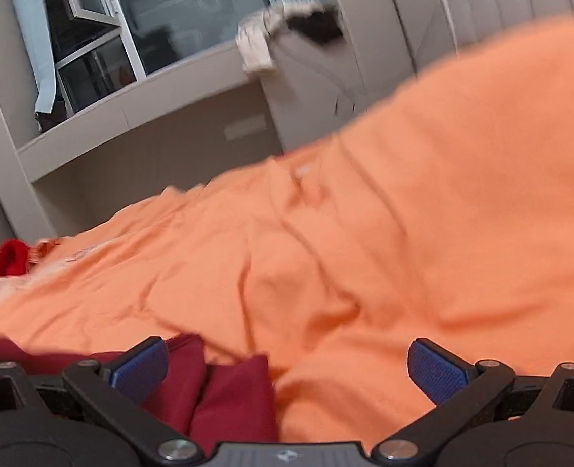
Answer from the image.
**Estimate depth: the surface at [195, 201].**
116.1cm.

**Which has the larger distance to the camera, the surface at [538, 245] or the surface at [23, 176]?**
The surface at [23, 176].

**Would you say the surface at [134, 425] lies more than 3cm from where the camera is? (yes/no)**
Yes.

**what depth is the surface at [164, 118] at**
216.1cm.

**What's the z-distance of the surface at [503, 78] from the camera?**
33.9cm.

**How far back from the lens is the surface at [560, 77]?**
27.8cm.

